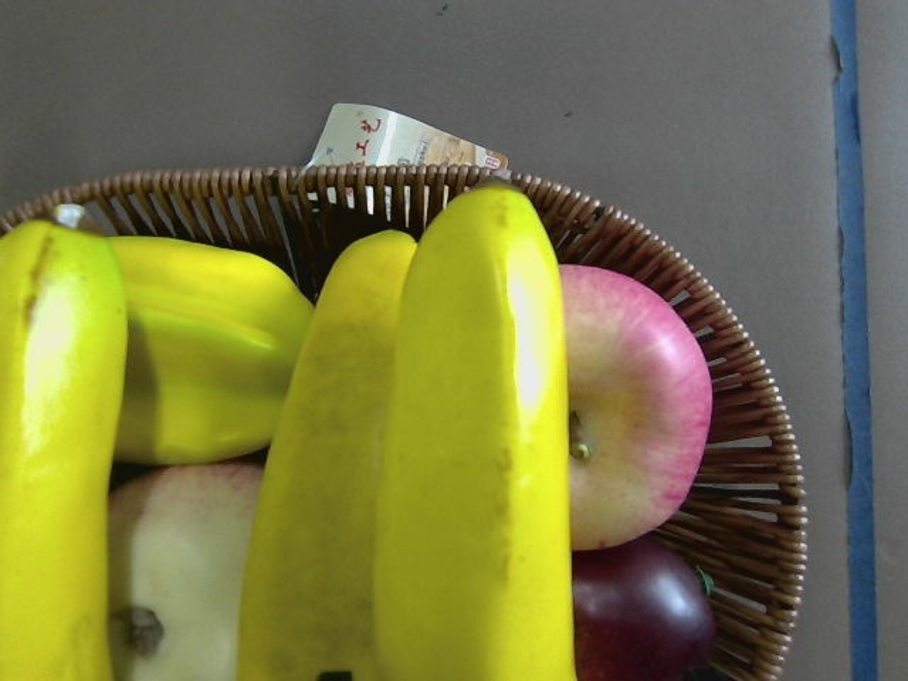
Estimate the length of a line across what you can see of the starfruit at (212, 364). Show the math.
Actual span ≈ 6.8 cm
Endpoints: (212, 247), (212, 461)
Span in the image = 461 - 247 = 214 px
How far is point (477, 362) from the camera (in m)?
0.14
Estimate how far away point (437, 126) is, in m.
0.26
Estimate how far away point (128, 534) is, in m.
0.17
